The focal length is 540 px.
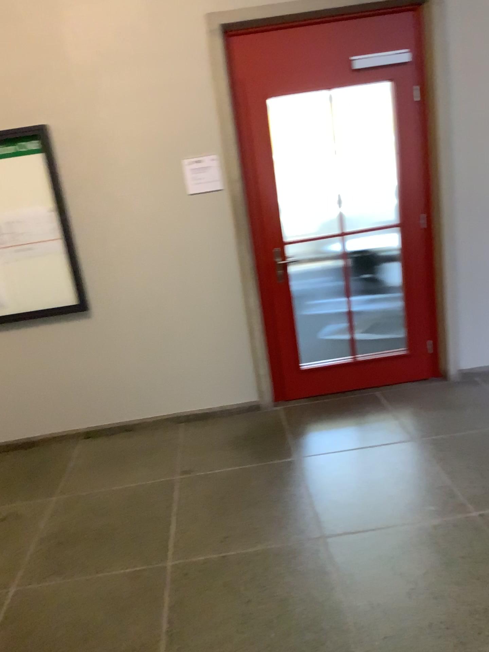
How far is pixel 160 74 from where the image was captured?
124 inches

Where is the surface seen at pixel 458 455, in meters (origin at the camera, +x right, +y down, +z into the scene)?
(1.12, 0.71, 2.81)

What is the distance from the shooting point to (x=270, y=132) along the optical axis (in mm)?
3320

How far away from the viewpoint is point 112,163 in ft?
10.7

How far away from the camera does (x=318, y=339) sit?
3.67 meters

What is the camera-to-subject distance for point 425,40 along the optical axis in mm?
3258

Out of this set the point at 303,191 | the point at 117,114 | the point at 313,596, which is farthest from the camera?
the point at 303,191

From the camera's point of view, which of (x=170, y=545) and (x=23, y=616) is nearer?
(x=23, y=616)

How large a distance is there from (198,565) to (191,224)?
6.50 feet

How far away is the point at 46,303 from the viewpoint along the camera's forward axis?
3.43 m

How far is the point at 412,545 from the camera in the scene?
2.24 meters

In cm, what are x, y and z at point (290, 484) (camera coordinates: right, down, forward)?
(24, 86, 280)

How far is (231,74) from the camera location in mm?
3244

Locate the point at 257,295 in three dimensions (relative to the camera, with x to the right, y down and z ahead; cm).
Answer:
(9, -15, 356)

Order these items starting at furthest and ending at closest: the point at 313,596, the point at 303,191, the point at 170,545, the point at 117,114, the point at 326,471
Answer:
1. the point at 303,191
2. the point at 117,114
3. the point at 326,471
4. the point at 170,545
5. the point at 313,596

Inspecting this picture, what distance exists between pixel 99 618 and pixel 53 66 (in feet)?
9.40

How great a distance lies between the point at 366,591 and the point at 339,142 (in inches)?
98.9

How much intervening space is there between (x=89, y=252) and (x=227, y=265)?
869mm

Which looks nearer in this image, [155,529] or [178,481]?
[155,529]

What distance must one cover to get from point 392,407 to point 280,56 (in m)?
2.29

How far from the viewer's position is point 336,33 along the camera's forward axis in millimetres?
3221

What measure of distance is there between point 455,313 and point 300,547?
2049 mm
